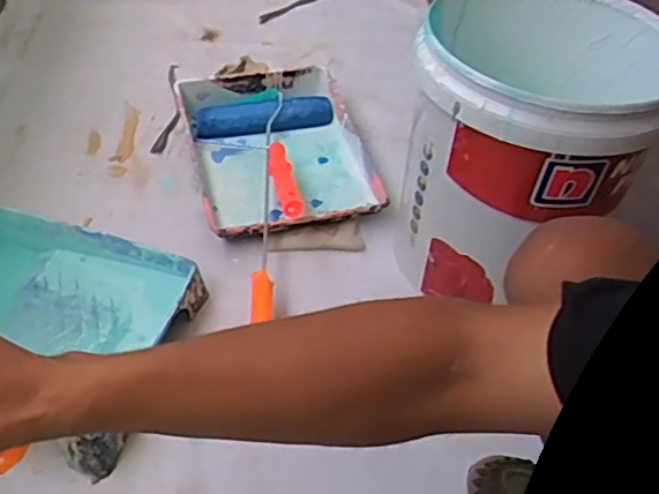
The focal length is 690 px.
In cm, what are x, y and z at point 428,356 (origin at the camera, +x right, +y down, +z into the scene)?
(5.5, 6.0, 38.7)

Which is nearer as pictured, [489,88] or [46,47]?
[489,88]

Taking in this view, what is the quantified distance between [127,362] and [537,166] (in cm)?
51.0

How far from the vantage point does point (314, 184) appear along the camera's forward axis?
1045 millimetres

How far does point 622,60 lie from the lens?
81.2 centimetres

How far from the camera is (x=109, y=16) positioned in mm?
1346

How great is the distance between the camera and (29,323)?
32.62 inches

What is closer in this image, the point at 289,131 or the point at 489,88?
the point at 489,88

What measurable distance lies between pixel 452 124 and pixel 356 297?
31.4 centimetres

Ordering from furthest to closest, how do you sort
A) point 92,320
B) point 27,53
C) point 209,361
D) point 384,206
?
point 27,53 → point 384,206 → point 92,320 → point 209,361

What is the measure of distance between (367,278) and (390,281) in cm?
3.3

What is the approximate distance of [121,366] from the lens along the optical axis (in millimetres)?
344

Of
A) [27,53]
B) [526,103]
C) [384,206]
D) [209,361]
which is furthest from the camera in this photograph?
[27,53]

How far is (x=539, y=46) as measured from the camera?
0.85 metres

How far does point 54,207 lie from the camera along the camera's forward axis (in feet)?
3.27

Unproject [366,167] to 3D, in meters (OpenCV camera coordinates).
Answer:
(0.057, -0.123, 1.062)

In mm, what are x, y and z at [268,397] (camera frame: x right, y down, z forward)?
(-33, 80, 370)

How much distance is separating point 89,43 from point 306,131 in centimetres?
49.8

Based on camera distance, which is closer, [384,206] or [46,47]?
[384,206]

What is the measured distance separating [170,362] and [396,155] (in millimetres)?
846

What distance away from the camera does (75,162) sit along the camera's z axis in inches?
42.11

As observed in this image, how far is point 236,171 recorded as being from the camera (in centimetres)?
104.4

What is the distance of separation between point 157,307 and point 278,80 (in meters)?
0.49
